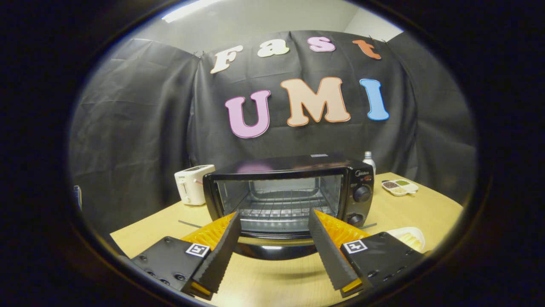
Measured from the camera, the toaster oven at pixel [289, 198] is 0.45 m away.
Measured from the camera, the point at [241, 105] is 0.76 m away.
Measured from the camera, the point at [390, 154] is 0.62 m away.
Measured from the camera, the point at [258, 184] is 0.47 m away.
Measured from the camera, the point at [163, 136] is 0.65 m away.
